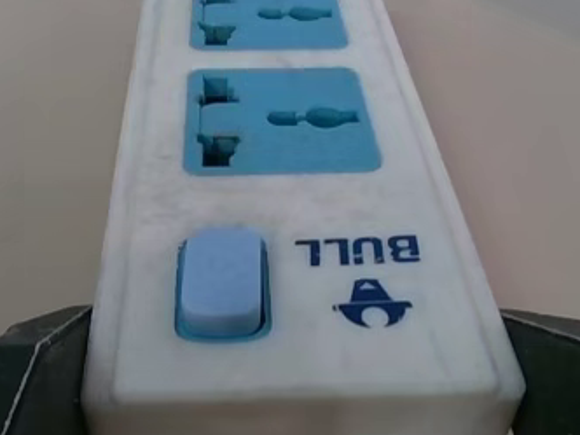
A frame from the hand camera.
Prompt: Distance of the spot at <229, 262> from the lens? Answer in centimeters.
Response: 9.0

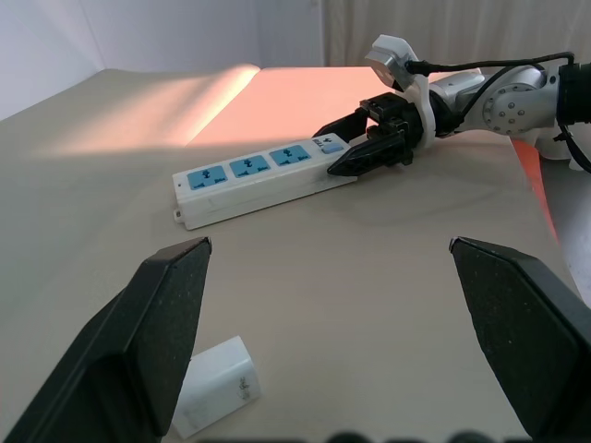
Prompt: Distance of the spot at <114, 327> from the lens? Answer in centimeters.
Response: 6.1

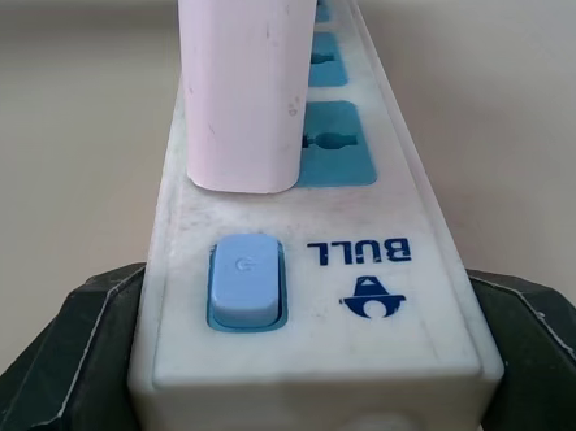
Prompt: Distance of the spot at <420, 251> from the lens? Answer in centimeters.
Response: 9.0

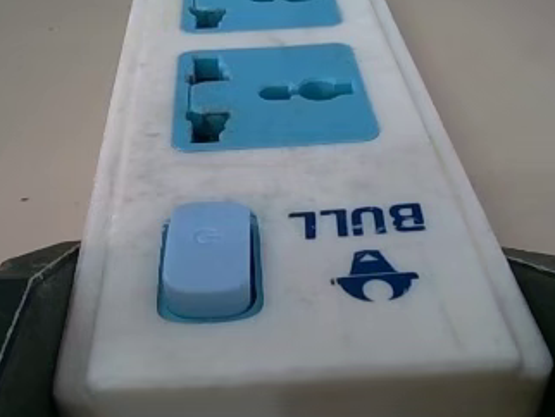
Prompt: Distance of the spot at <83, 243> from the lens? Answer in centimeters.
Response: 8.7

